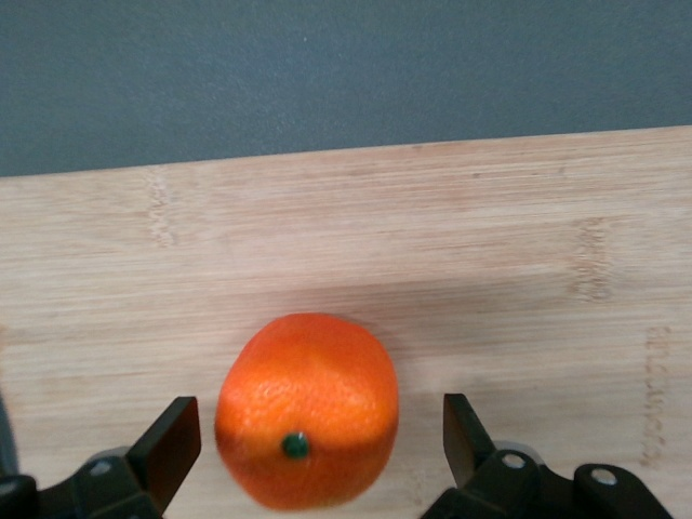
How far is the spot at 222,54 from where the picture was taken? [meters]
Approx. 0.18 meters
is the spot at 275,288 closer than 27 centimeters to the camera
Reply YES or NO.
YES
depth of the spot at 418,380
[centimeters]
Approx. 19 centimeters
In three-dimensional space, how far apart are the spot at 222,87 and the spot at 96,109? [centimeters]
Approx. 6 centimeters
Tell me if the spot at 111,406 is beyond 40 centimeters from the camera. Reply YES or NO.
NO
